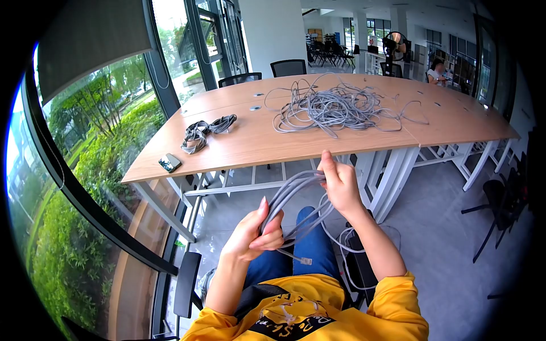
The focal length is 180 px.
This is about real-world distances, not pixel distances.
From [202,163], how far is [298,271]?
1.716 feet

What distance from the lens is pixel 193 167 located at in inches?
24.16

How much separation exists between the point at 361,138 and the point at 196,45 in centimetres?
257.5

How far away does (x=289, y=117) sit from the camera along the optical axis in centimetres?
77.7

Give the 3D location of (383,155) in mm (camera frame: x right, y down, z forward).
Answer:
(739, -104, 1012)

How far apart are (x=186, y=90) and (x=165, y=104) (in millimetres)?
2278

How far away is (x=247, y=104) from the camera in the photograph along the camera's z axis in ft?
3.326

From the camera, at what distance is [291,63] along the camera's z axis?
2.055 metres

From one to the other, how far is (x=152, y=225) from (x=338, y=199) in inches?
59.24

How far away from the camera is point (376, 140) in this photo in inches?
23.33

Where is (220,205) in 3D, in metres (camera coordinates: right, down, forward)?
(-0.500, 0.332, 1.588)

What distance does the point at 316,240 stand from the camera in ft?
1.853

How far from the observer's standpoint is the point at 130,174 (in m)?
0.653

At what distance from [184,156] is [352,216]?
0.691 metres

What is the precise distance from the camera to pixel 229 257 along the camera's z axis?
0.249 m

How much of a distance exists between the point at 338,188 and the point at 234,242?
172mm

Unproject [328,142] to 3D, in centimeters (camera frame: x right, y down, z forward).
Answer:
(20.1, -10.5, 62.1)

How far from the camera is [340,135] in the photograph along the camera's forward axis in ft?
2.098
